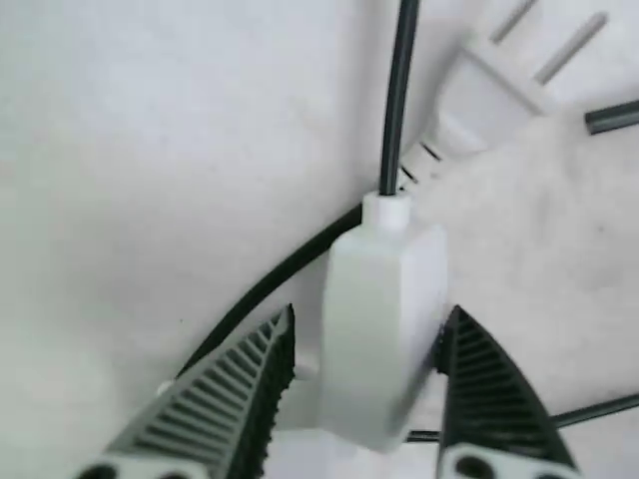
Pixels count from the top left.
Compute the depth of the point at [266, 413] in camera coordinates. I need it in centimeters.
It's about 10.1 cm away.
Based on this photo, what's the distance between the point at [580, 328] and the point at [59, 120], in centimeters?
That's roughly 13.0 cm.
Please tell me the depth of the point at [497, 306] as seen from the camera. I need it in centimeters.
Looks like 11.3 cm.
Give me the depth of the point at [580, 328]. I need it in centimeters.
Maybe 11.7 cm.
what depth is the point at [59, 120] at
I need it in centimeters.
Depth: 8.9 cm.
I need the actual distance from the point at [373, 101] to the point at [497, 306], not the on-screen one. I need it in centimeters.
They're about 6.1 cm apart.
What's the camera's distance to the point at [373, 101], in centimeters?
About 8.8 cm.
